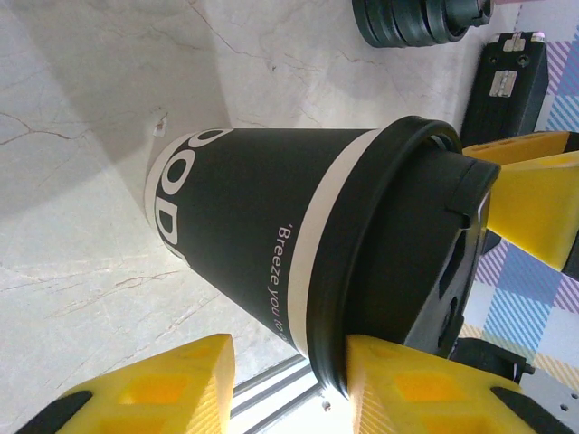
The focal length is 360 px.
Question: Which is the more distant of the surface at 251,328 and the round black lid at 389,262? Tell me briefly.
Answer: The surface at 251,328, it's more distant.

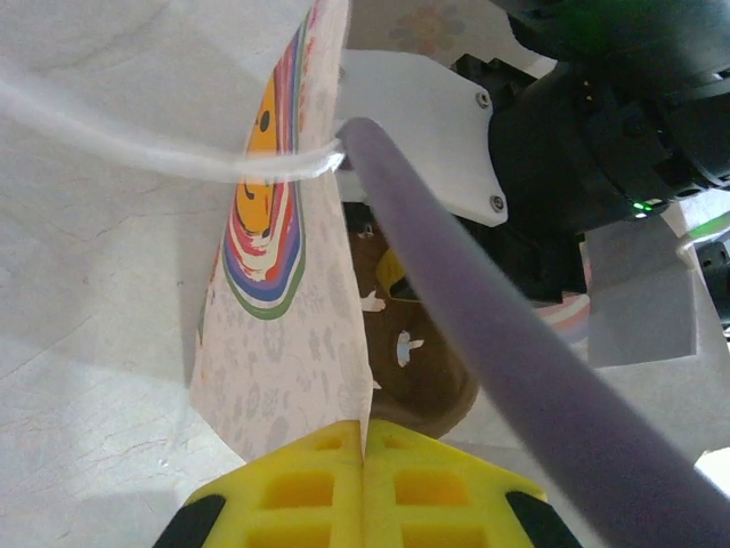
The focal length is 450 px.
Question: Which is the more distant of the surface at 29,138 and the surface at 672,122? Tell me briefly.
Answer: The surface at 29,138, it's more distant.

